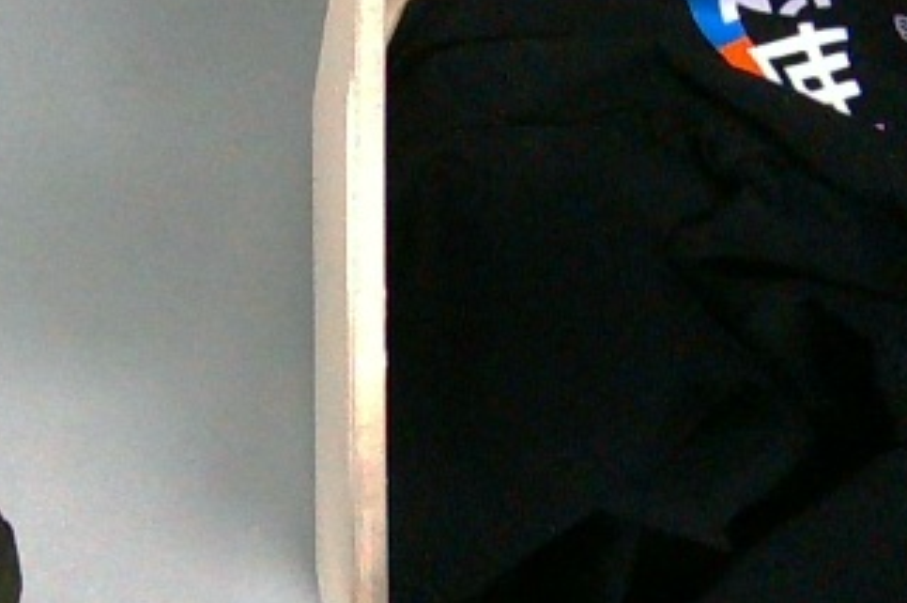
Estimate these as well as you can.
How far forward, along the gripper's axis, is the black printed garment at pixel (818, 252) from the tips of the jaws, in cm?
Approximately 20.8 cm.
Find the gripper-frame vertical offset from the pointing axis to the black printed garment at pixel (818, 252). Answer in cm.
Down by 6.6 cm.
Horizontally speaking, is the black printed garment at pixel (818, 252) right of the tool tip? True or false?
True.
